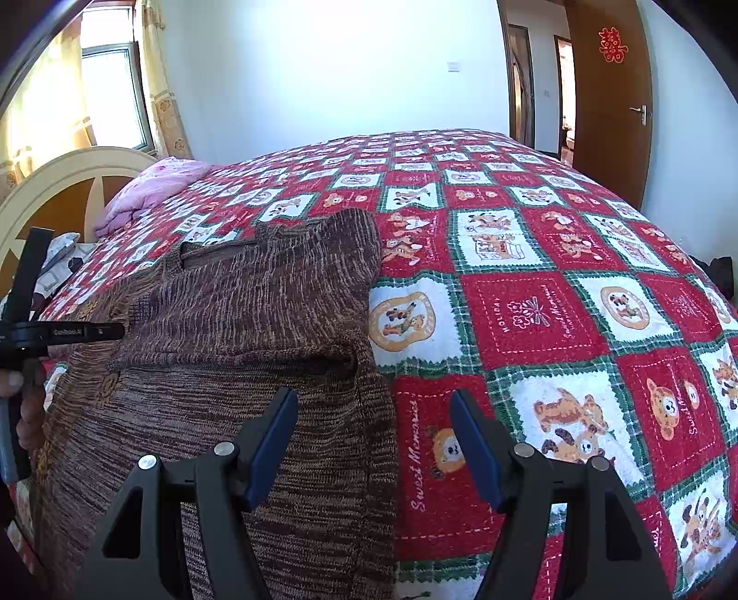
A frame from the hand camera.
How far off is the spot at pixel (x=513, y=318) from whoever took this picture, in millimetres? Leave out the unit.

176

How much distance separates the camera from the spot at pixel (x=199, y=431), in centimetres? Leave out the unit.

13.7

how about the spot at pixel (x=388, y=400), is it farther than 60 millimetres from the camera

yes

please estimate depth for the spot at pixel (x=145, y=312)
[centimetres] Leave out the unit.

22.9

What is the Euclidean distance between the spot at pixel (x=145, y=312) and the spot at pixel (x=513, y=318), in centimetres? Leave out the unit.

33.8

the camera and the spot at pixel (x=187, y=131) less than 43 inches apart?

no

